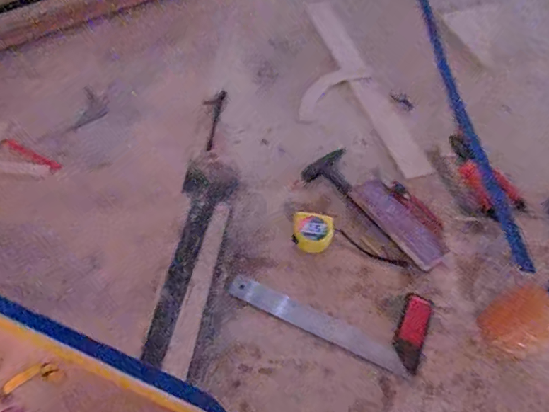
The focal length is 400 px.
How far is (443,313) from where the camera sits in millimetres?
609

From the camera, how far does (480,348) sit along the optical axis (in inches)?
22.93

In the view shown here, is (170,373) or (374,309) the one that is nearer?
(170,373)

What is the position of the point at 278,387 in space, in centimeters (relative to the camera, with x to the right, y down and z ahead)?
(0.6, 25.8, 56.6)

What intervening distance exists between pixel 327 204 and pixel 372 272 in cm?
14.1

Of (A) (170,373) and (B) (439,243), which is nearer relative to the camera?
(A) (170,373)

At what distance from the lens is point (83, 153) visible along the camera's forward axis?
0.770 m

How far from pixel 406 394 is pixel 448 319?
5.14 inches

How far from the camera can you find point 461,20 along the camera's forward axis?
1011 millimetres

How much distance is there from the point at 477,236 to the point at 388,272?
18.4 centimetres

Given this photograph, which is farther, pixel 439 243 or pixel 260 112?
pixel 260 112

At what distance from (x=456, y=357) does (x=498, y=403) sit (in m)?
0.079

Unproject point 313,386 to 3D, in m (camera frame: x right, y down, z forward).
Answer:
(0.055, 0.258, 0.569)

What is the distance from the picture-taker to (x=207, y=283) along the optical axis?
0.633 meters

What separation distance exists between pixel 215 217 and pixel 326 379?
1.031ft

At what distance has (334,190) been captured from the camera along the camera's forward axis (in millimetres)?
718

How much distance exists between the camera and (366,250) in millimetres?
666

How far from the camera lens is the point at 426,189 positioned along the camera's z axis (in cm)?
73.2

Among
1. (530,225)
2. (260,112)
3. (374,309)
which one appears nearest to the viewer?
(374,309)

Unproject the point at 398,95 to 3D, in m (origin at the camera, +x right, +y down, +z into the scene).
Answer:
(0.266, -0.235, 0.850)

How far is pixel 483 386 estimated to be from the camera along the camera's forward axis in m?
0.565

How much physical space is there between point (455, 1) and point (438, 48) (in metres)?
0.160

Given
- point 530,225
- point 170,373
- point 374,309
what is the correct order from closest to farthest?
point 170,373
point 374,309
point 530,225
